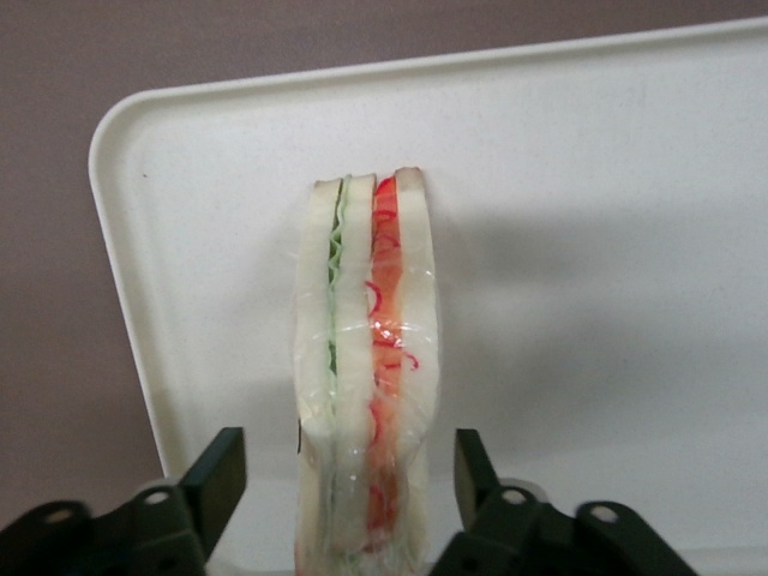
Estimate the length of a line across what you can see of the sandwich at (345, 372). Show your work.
Real size ≈ 4.5 cm
Endpoints: (294, 373), (439, 371)
Apparent size = √((439 − 294)² + (373 − 371)²) = 145 px
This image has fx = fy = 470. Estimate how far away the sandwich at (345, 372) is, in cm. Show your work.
Depth = focal length × real size / apparent size = 470 × 4.5 / 145 = 14.6 cm
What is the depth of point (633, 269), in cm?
20.7
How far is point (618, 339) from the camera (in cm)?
21.5
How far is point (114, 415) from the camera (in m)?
0.238
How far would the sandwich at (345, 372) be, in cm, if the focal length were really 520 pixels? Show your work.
Depth = focal length × real size / apparent size = 520 × 4.5 / 145 = 16.1 cm
